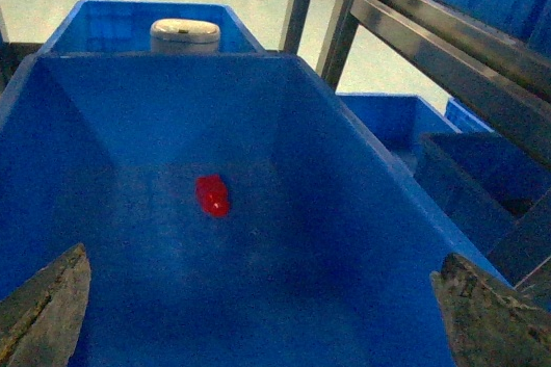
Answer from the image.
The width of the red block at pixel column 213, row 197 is 48 mm.
